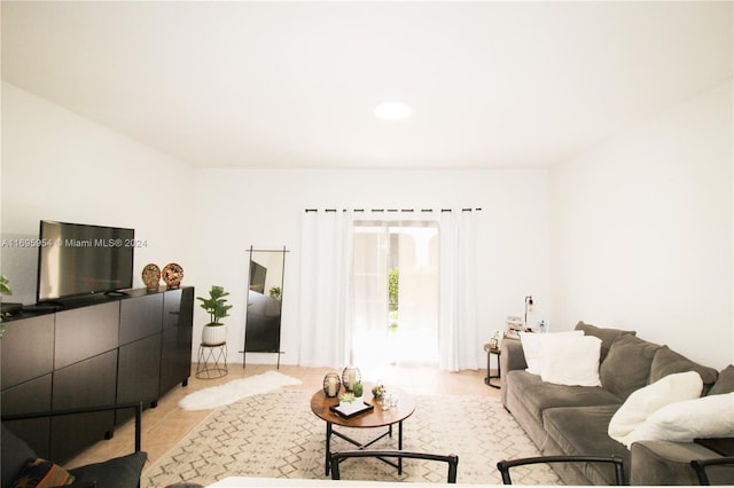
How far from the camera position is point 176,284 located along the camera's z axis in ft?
12.4

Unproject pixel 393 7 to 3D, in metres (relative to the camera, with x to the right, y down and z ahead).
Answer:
(0.13, -1.14, 1.66)

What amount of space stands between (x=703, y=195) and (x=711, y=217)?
172 mm

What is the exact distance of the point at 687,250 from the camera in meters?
2.61

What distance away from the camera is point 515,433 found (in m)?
2.96

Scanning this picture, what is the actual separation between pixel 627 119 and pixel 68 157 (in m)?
4.81

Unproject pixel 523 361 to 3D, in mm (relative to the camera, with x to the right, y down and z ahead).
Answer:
(1536, 1153, 3385)

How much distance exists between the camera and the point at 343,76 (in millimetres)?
2285

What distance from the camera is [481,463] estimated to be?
8.33 feet

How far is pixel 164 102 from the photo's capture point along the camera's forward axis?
2.74 m

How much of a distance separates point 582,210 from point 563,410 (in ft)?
7.97

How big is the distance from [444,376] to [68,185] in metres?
4.41

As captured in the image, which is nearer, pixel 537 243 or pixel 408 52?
pixel 408 52

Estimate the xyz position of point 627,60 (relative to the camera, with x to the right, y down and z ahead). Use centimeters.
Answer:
(157, -111, 208)

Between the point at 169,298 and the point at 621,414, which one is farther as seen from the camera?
the point at 169,298

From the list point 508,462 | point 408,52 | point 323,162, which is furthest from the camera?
point 323,162

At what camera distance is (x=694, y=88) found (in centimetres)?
242

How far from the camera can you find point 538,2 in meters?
1.62

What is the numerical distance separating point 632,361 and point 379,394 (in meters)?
1.96

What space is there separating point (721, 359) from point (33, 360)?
14.8 ft

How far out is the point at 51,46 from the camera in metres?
2.01

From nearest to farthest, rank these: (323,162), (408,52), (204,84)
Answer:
(408,52), (204,84), (323,162)

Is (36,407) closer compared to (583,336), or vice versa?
(36,407)
